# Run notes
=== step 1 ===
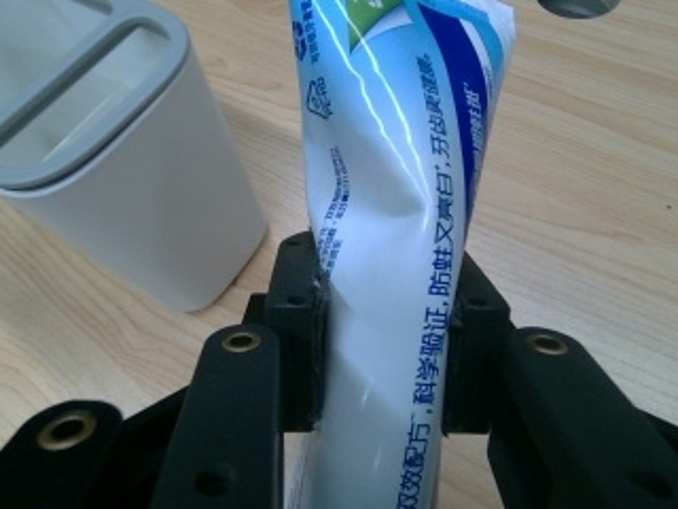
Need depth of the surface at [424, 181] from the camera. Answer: 6.8 cm
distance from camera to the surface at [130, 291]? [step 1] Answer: 23.3 cm
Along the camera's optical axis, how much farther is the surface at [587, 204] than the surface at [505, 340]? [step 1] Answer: 14.7 cm
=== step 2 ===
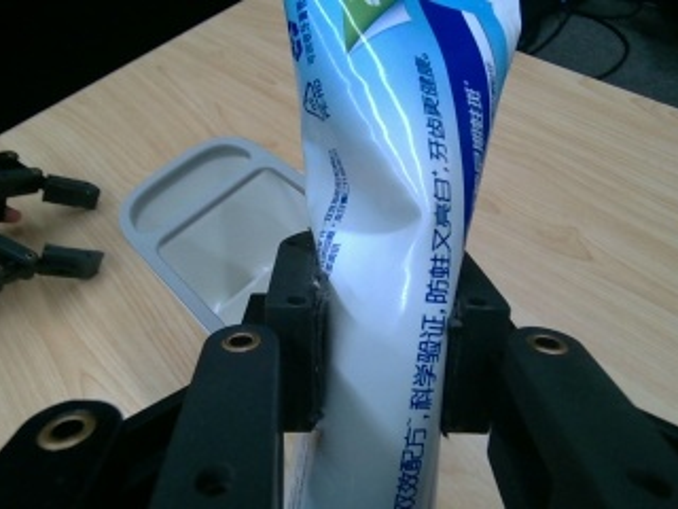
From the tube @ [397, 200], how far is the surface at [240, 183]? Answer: 15.8 cm
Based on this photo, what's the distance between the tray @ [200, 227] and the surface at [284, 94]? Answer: 26.2 cm
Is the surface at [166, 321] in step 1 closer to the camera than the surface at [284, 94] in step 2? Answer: yes
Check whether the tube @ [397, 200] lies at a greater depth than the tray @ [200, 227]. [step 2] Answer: no
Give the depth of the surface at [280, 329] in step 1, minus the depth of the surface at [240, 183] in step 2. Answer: -14.4 cm
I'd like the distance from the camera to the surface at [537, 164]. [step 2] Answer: 35.0 cm
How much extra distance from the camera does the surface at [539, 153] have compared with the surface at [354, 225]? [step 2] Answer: 27.6 cm
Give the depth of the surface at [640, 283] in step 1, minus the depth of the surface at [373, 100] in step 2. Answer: 12.7 cm
